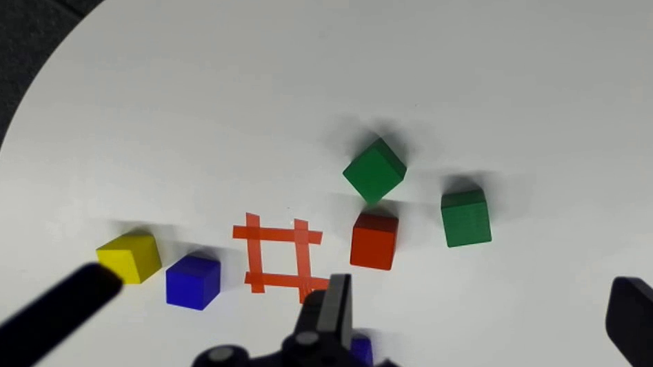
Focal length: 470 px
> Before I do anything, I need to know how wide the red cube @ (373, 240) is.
5.0cm
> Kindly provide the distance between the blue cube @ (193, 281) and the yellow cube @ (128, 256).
8.7cm
